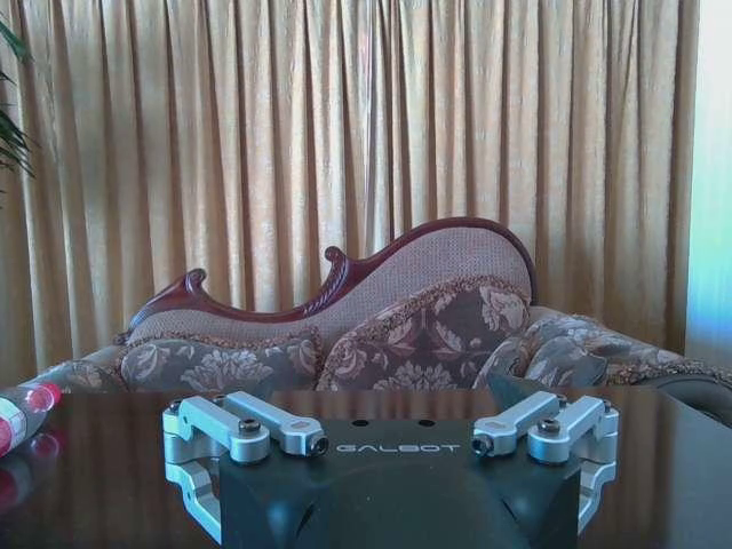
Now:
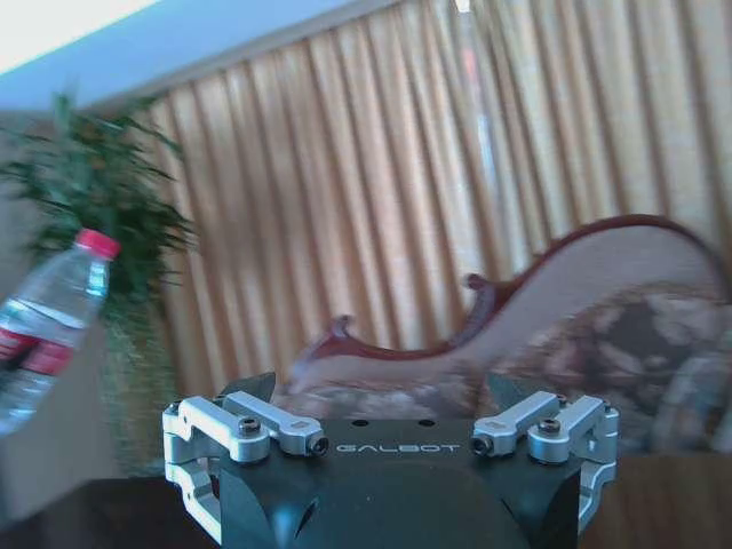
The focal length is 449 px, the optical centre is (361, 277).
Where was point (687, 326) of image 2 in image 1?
[503, 316]
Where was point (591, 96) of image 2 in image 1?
[463, 110]
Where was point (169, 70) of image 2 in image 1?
out of view
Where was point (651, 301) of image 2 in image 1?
[479, 291]
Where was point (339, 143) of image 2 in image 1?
[221, 92]
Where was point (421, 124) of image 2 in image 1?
[309, 94]
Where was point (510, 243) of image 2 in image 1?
[373, 227]
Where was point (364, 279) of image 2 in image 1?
[225, 238]
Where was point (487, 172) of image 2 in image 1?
[363, 156]
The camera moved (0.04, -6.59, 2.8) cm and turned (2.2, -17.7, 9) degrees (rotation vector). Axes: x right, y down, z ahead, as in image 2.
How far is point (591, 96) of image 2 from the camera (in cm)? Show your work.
Same point in image 1: (463, 110)
Lens distortion: small
With the camera's turn undone = (463, 110) rotated by (-2.2, 17.7, -9) degrees = (591, 84)
Shift in y = 84 - 96 = -12 px
Pixels from centre = 84 - 277 = -193 px
Depth = (focal length · move down - pixels from centre · move ahead) / shift = (449 · (-6.59) - (-193) · 2.8) / (-12) = (-2958.91 - (-540.4)) / (-12) = -2418.51 / (-12) = 201.5 cm
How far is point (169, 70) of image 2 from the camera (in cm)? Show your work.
Same point in image 1: out of view, so can't triangulate
Depth ≈ 230.3 cm
